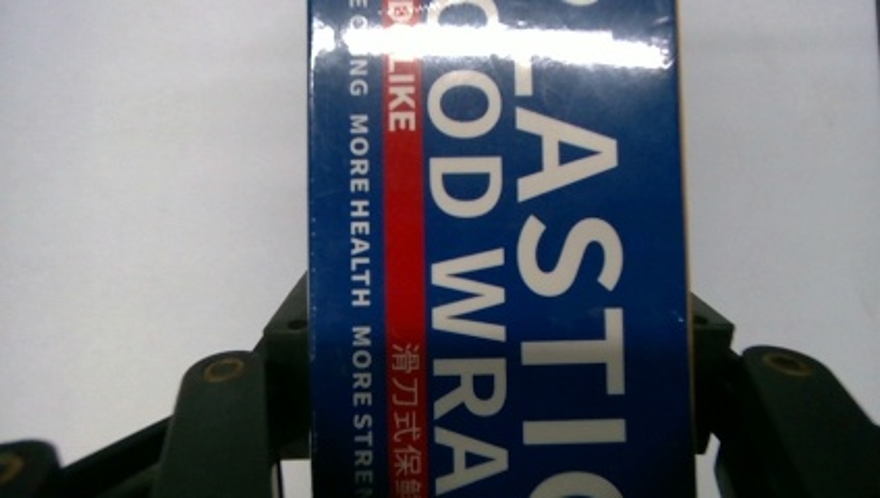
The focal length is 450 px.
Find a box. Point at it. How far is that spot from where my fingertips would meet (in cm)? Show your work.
Where the fingertips would meet: at (474, 275), depth: about 11.2 cm
Box: at (519, 208), depth: about 6.4 cm
Forward = object depth - fingertip depth = 6.4 - 11.2 = -4.8 cm
Right of the fingertips: about 0.3 cm
Down from the fingertips: about -1.2 cm
Distance = sqrt(forward^2 + right^2 + down^2) = sqrt((-4.8)^2 + 0.3^2 + (-1.2)^2) = 5.0 cm
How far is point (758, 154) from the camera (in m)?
0.194
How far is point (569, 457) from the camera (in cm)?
6.3
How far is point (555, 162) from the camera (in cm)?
6.4
